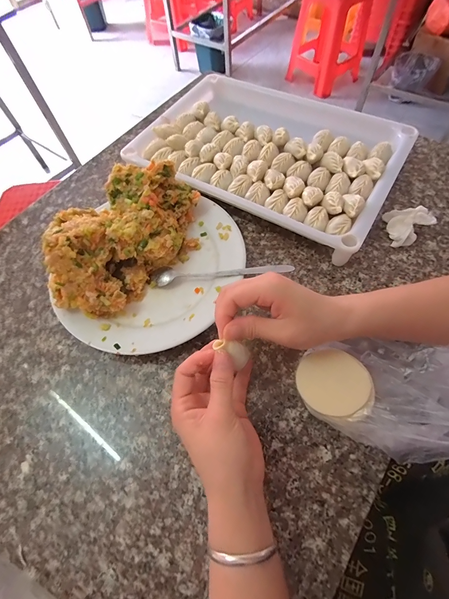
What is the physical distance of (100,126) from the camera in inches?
80.18

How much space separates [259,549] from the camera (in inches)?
8.31

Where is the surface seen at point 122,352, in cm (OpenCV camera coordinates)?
(-11.3, 5.9, 32.2)

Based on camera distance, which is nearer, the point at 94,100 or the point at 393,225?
the point at 393,225

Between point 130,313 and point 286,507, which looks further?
point 130,313

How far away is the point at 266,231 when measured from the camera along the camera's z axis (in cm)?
41.9

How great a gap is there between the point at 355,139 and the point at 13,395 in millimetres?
617

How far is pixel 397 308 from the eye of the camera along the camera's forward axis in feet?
0.93

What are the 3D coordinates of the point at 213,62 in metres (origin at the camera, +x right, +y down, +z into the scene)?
(-0.069, -1.505, 1.837)

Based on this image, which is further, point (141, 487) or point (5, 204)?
point (5, 204)

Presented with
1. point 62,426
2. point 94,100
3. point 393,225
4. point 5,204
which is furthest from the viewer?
point 94,100

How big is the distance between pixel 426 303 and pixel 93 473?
0.37 meters

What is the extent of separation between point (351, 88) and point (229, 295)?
2.08 metres

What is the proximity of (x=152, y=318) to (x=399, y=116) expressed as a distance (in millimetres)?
2064

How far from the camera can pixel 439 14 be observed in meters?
1.55

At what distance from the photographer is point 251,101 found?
524mm

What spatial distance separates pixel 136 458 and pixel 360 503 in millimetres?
219

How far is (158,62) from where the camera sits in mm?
2135

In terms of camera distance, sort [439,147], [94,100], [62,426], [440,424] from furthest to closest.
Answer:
[94,100] > [439,147] > [62,426] > [440,424]

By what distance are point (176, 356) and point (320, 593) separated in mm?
245

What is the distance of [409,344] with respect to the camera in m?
0.31

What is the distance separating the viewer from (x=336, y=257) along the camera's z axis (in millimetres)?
366

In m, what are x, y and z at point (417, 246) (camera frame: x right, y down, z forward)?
(0.259, -0.071, 0.389)
